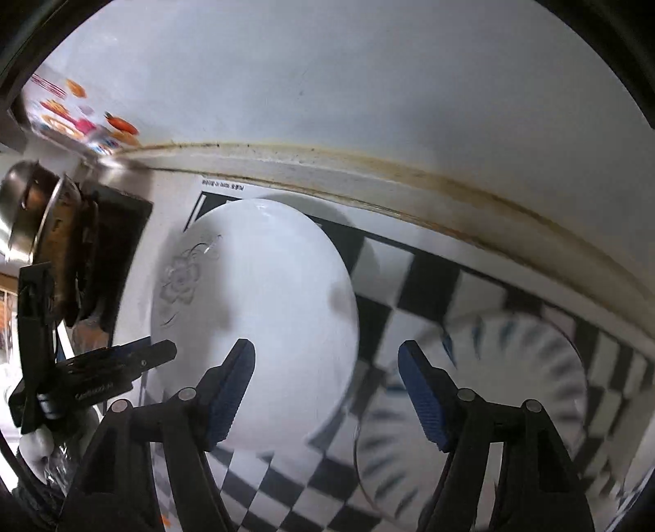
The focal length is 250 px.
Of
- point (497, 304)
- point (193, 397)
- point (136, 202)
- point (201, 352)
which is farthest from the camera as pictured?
point (136, 202)

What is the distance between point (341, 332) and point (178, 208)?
0.785 feet

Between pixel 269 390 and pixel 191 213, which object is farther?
pixel 191 213

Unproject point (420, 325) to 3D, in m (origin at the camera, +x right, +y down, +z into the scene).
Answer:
(0.064, 0.035, 0.161)

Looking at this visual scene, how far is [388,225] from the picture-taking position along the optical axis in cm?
17.9

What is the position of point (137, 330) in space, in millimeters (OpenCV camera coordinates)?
(-232, 68, 243)

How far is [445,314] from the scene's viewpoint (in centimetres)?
15.8

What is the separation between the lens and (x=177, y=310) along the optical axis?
213mm

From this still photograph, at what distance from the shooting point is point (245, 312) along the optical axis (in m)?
0.198

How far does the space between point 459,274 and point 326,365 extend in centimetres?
11.1

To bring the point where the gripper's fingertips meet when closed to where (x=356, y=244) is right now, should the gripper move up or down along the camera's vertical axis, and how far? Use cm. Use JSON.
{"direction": "up", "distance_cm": 5.9}

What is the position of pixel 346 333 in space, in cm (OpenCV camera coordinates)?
(1.3, 3.8, 16.2)

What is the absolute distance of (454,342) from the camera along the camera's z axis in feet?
0.495

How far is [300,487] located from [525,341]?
209 millimetres

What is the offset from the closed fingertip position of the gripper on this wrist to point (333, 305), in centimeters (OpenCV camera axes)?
(0.4, -1.6, 4.1)

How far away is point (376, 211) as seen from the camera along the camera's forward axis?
0.184m

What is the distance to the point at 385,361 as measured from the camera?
16.3 centimetres

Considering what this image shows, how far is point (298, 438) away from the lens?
153 millimetres

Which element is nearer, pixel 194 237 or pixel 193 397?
pixel 193 397

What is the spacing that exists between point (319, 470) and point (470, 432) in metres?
0.154

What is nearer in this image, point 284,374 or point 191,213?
point 284,374

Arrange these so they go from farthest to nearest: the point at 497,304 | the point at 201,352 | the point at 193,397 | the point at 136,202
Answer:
1. the point at 136,202
2. the point at 201,352
3. the point at 497,304
4. the point at 193,397

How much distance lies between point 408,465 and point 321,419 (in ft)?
0.246

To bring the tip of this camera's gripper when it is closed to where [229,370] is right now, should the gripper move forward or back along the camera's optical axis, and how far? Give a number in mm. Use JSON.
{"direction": "back", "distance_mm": 44}

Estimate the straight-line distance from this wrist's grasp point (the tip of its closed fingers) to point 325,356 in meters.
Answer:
0.043

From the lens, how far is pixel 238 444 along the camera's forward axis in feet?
0.559

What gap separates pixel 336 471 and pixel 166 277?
23.3 centimetres
